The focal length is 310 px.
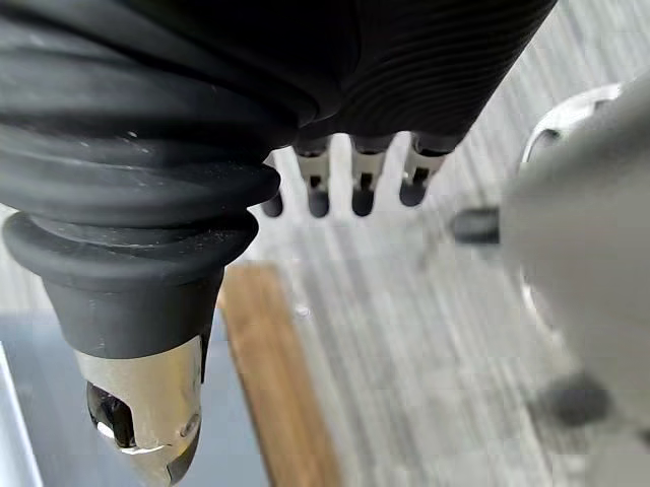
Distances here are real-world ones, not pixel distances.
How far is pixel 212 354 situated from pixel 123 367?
52.4 cm

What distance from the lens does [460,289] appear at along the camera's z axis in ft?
1.903

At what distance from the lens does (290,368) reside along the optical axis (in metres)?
0.711

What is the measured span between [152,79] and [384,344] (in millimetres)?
656

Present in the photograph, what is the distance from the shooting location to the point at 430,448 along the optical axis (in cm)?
63.2

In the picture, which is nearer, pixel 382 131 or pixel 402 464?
pixel 382 131

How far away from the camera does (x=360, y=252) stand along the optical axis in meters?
0.635

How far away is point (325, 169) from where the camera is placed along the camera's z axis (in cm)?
15.9

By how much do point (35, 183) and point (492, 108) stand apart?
647 mm

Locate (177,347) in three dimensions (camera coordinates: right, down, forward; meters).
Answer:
(-0.030, 0.020, 0.066)

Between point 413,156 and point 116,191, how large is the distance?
0.413 feet

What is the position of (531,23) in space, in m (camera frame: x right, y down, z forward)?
(0.051, -0.055, 0.072)

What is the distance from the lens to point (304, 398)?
0.712 meters

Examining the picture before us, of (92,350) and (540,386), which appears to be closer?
(92,350)

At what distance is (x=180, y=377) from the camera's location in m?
0.071

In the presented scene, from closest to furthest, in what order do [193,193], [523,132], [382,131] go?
[193,193] < [382,131] < [523,132]

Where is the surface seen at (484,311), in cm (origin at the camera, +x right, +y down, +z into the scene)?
(31.1, 10.7, 57.1)

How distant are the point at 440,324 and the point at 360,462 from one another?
0.375m

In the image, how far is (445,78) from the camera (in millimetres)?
83

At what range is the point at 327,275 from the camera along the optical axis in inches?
26.22

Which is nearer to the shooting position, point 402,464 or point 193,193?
point 193,193

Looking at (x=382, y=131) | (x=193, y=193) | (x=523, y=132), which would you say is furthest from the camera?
(x=523, y=132)

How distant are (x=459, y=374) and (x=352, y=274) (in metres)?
0.283
